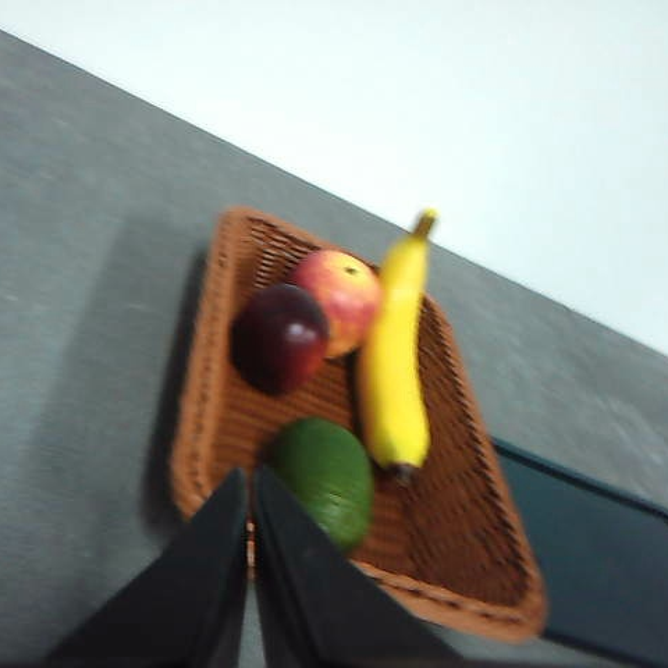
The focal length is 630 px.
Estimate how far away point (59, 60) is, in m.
0.669
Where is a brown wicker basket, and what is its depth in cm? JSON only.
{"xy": [215, 404], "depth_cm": 30.3}
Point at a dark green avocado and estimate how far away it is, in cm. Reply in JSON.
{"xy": [324, 478], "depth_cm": 29.9}
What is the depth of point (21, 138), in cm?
51.7
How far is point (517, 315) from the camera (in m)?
0.747
